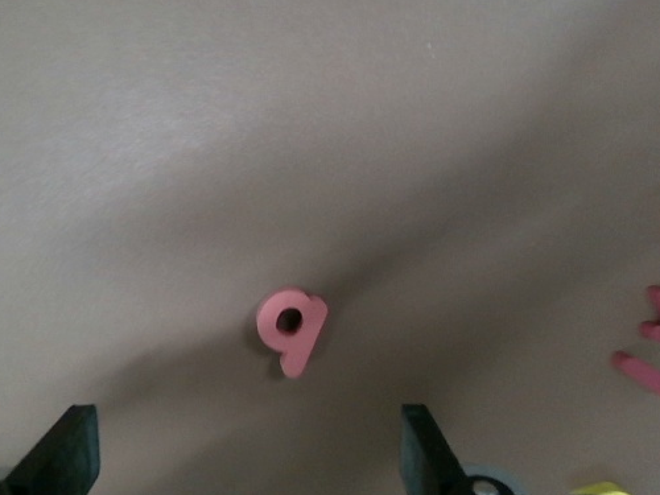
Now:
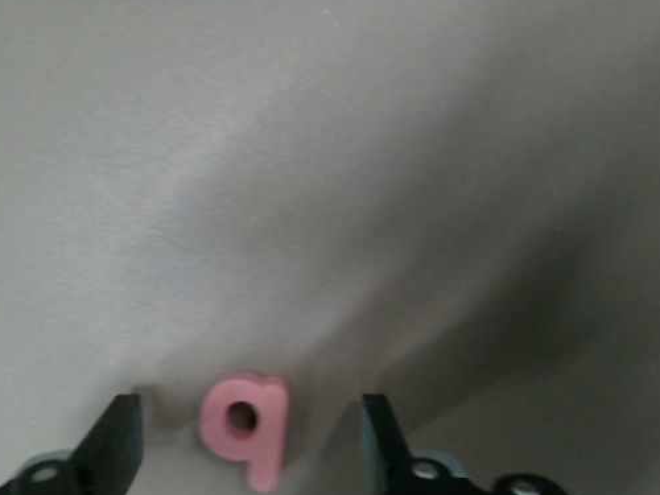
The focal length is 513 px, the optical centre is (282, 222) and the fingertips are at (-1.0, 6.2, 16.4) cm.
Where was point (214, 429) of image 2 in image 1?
[267, 323]
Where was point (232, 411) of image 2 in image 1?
[284, 313]
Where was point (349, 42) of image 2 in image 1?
[436, 73]
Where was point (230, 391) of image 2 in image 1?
[287, 299]
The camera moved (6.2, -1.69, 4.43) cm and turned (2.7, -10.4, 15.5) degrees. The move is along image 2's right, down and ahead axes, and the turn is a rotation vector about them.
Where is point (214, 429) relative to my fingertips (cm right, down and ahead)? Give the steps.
In image 1: (267, 323)
Lens distortion: small
Corrected for the turn = (267, 323) rotated by (-2.7, 10.4, -15.5) degrees = (392, 338)
Shift in x = 392 - 214 = 178 px
Pixels from centre = 392 - 282 = 110 px
Depth = (focal length * move right - pixels from centre * move ahead) / shift = (513 * 6.2 - 110 * 4.43) / 178 = (3180.6 - 487.3) / 178 = 2693.3 / 178 = 15.1 cm
Right of the camera = (x - centre x) * depth / focal length = (214 - 282) * 15.1 / 513 = -2.0 cm
Down from the camera = (y - centre y) * depth / focal length = (429 - 222) * 15.1 / 513 = 6.1 cm
From the fingertips = (right, down, depth) - fingertips = (-2.0, 6.1, 15.1) - (-1.0, 6.2, 16.4) = (-1.0, -0.1, -1.3) cm
Is that point where the fingertips would close? yes
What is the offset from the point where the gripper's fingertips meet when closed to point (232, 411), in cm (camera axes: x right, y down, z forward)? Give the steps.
In image 1: (284, 313)
Lens distortion: small
Corrected for the turn = (284, 313) rotated by (-2.7, 10.4, -15.5) degrees = (406, 323)
Shift in x = 406 - 232 = 174 px
Pixels from centre = 406 - 282 = 124 px
Depth = (focal length * move right - pixels from centre * move ahead) / shift = (513 * 6.2 - 124 * 4.43) / 174 = (3180.6 - 549.32) / 174 = 2631.28 / 174 = 15.1 cm
Right of the camera = (x - centre x) * depth / focal length = (232 - 282) * 15.1 / 513 = -1.5 cm
Down from the camera = (y - centre y) * depth / focal length = (411 - 222) * 15.1 / 513 = 5.6 cm
From the fingertips = (right, down, depth) - fingertips = (-1.5, 5.6, 15.1) - (-1.0, 6.2, 16.4) = (-0.5, -0.6, -1.3) cm
Is that point where the fingertips would close? yes
